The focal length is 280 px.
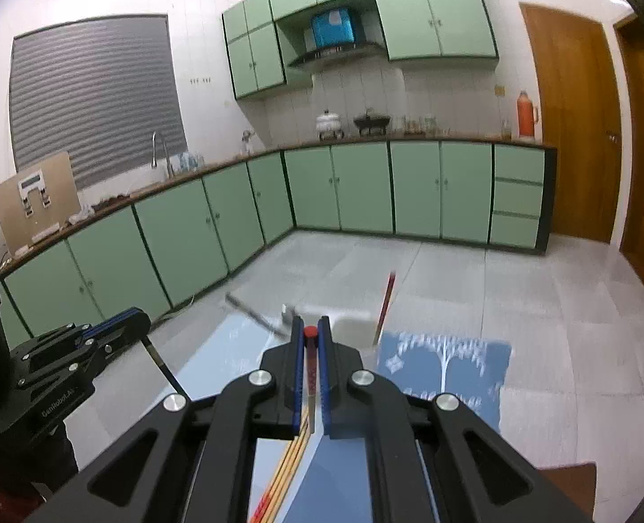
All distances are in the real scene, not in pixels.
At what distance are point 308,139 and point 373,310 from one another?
77.19 inches

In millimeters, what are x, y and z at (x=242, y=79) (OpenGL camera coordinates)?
(-743, 1740, -2106)

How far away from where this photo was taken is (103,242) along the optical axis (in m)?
1.093

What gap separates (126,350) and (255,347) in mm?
1301

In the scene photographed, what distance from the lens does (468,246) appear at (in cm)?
180.6

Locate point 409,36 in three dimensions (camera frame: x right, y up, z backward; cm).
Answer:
(62.0, 152.3, -132.2)

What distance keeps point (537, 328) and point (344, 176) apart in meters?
1.683

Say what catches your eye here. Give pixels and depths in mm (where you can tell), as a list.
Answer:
- darker blue placemat (443, 368): 414 mm
- red-capped chopstick (309, 368)
- red-tipped stick (386, 299)
- orange thermos (527, 115)
- dark utensil handle (249, 310)
- light blue placemat (220, 359): 504 mm

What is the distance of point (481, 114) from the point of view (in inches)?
66.57

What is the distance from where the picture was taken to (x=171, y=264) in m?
1.474

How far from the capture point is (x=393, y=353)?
0.468m

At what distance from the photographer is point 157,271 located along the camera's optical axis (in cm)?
140.8

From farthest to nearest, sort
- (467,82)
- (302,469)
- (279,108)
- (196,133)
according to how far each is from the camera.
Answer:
(279,108) > (196,133) > (467,82) > (302,469)

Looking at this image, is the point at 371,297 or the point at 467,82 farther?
the point at 467,82

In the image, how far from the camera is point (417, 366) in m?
0.431

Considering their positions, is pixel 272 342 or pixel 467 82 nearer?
pixel 272 342

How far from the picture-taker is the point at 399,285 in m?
1.542

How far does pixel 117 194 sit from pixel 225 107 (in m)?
1.332
